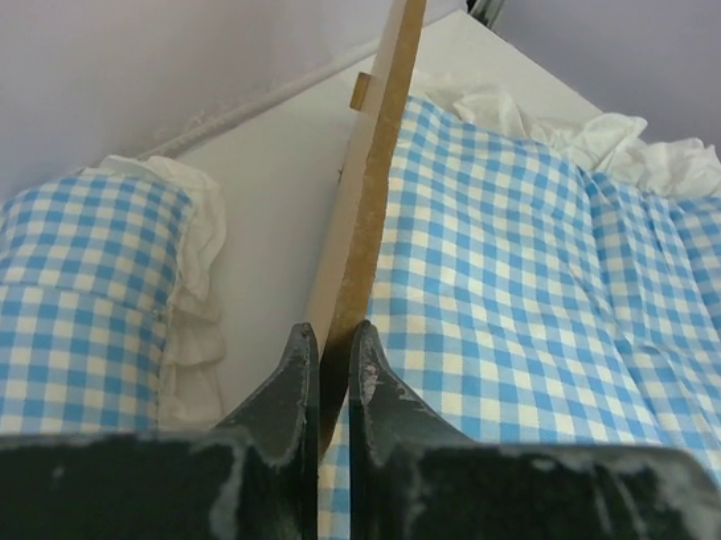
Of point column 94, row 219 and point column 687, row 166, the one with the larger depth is point column 687, row 166.
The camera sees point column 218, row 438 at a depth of 4 cm.
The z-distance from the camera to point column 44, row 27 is 31 cm.
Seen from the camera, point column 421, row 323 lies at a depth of 30 cm.
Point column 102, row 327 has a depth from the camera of 32 cm.
